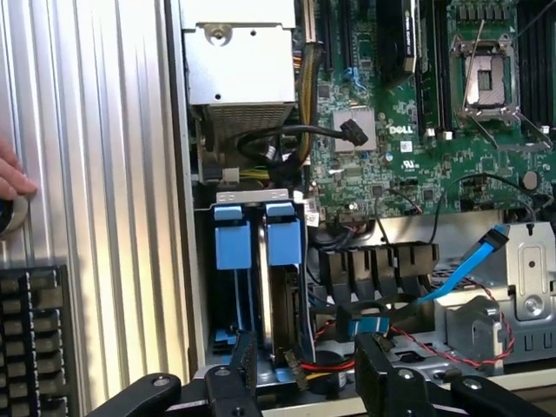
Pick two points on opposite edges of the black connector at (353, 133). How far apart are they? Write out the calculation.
Physical size ≈ 2.4 cm
Edges: (344, 122), (362, 144)
Apparent size = sqrt((362 - 344)^2 + (144 - 122)^2) = 28 px
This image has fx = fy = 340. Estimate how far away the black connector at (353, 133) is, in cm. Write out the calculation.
Distance from the camera = focal length * physical size / apparent size = 340 * 2.4 / 28 = 29.1 cm
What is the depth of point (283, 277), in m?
0.22
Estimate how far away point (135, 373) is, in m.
0.36
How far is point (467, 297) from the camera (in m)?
0.30
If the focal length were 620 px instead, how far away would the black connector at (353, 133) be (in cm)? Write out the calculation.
Distance from the camera = focal length * physical size / apparent size = 620 * 2.4 / 28 = 53.1 cm
